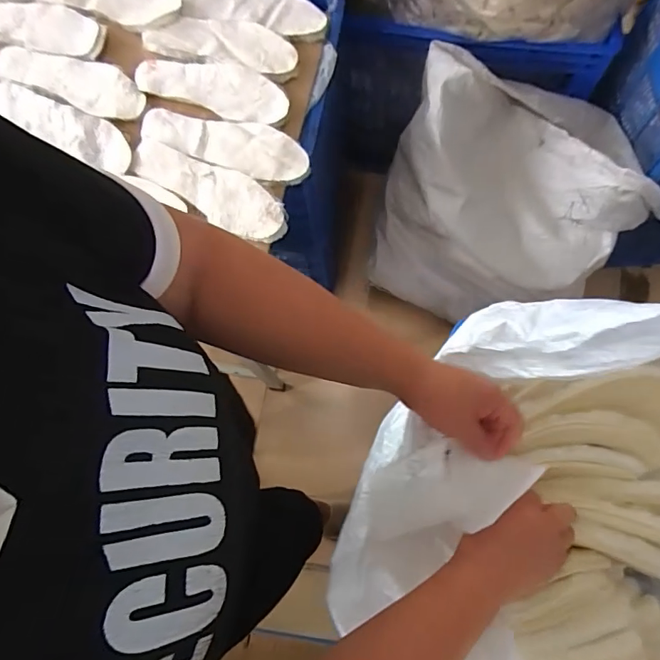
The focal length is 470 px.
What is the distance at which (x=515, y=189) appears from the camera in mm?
1028

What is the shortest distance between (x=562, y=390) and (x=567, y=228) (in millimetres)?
685

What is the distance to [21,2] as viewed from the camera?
955mm

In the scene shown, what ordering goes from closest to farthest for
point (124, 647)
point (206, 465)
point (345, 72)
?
point (124, 647), point (206, 465), point (345, 72)

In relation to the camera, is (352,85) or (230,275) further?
(352,85)

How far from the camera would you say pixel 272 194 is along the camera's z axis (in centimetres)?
83.5

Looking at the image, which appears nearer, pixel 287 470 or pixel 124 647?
pixel 124 647

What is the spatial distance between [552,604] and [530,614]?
0.03m

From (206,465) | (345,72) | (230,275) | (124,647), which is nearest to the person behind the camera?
(124,647)

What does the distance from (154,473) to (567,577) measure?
41.6cm

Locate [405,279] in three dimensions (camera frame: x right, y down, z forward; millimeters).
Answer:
(200, -125, 1225)

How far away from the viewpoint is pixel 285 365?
44.0cm

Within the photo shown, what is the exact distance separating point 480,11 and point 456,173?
11.39 inches

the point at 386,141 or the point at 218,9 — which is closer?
the point at 218,9

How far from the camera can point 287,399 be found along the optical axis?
134.2cm

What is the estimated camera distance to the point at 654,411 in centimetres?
46.3

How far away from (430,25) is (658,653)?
1134 mm

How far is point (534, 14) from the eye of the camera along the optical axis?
0.92 metres

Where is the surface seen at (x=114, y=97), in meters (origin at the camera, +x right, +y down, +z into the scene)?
(-0.349, -0.379, 0.881)

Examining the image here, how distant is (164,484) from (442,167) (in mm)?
887

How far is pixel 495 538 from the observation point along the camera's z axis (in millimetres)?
387

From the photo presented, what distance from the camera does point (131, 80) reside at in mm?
882

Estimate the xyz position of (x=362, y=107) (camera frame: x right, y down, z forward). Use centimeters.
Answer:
(9.1, -55.1, 125.4)
